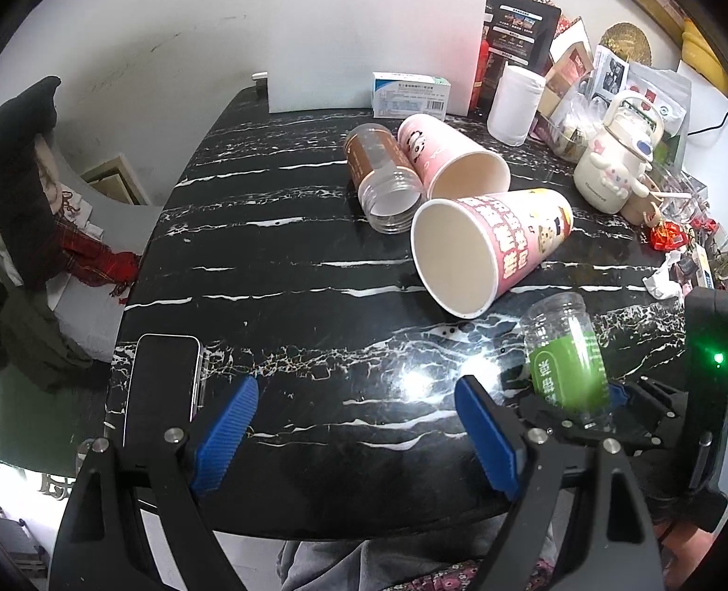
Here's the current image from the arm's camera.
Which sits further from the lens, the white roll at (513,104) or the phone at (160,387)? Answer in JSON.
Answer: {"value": "white roll"}
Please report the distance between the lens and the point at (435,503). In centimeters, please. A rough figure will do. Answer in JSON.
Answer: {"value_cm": 16}
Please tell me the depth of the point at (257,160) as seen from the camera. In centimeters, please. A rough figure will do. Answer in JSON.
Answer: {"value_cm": 33}
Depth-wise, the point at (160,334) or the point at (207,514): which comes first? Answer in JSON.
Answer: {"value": "point at (207,514)"}
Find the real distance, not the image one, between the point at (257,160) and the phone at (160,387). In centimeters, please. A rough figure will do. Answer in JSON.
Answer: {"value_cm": 30}
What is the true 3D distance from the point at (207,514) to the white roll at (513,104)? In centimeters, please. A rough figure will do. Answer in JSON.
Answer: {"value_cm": 60}
